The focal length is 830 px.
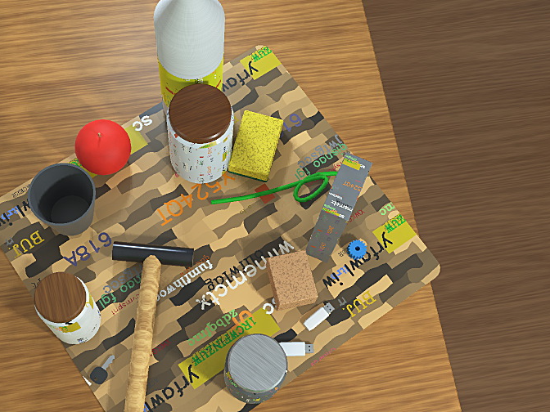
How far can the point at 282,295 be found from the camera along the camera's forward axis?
3.675ft

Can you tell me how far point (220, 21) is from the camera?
3.353 ft

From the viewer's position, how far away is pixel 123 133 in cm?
115.9

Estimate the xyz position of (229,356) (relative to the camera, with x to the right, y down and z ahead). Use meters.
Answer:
(-0.056, 0.185, 1.022)

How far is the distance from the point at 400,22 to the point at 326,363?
54.35 inches

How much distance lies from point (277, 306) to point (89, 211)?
11.15 inches

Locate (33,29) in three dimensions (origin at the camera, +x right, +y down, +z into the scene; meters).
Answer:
(-0.370, -0.270, 1.271)

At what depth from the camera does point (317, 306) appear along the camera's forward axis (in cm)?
115.8

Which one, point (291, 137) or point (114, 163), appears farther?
point (291, 137)

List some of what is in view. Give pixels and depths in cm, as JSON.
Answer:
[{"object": "key", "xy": [101, 372], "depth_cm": 110.2}, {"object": "sponge", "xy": [255, 146], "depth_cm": 119.9}, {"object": "jar", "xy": [67, 307], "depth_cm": 98.5}]

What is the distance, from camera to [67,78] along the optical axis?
1.248 m

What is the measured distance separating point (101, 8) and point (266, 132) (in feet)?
1.106

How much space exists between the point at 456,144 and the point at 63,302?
4.645 feet

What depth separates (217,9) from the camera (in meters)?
1.016

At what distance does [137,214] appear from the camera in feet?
3.879

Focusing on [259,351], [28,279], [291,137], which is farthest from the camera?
[291,137]

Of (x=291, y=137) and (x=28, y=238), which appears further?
(x=291, y=137)

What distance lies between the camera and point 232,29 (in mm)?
1298
